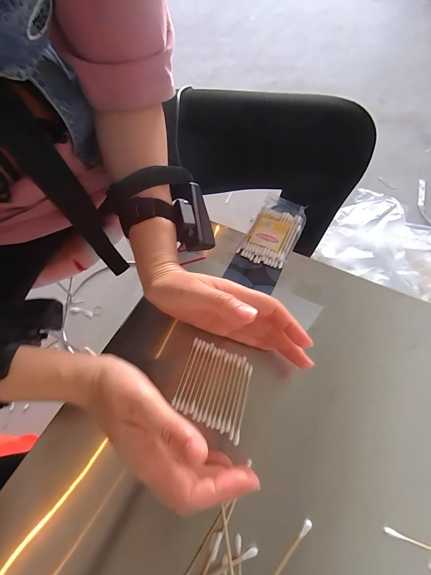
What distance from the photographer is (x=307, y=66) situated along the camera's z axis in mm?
1998

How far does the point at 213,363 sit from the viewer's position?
0.28m

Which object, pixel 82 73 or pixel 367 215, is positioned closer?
pixel 82 73

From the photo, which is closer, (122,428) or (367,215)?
(122,428)

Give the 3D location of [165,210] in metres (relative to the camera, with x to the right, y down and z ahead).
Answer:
(-0.051, -0.078, 0.275)

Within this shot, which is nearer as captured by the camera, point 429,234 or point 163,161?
point 163,161

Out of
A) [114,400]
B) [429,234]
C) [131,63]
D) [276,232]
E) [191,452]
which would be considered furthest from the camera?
[429,234]

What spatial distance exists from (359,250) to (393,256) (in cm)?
7.7

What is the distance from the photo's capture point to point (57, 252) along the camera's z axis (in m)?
0.38

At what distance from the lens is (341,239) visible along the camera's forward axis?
80.0cm

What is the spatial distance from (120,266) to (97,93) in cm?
21.1

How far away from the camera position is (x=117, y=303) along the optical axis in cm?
86.8

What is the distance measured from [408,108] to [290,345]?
197.4 centimetres

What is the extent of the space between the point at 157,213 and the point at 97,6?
162 mm

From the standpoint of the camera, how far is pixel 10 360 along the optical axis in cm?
20.4

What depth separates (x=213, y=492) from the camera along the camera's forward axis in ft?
0.59

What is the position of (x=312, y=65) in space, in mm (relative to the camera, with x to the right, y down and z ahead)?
(714, -1643, 1994)

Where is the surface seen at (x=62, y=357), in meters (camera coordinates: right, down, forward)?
(-0.121, 0.056, 0.214)

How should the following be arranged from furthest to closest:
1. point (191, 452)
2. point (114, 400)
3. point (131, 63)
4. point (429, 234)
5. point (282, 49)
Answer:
point (282, 49), point (429, 234), point (131, 63), point (114, 400), point (191, 452)

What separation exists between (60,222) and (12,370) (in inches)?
7.25

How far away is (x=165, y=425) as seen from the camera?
0.17 metres

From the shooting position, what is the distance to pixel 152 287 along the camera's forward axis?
0.25 m

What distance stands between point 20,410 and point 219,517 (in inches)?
28.67
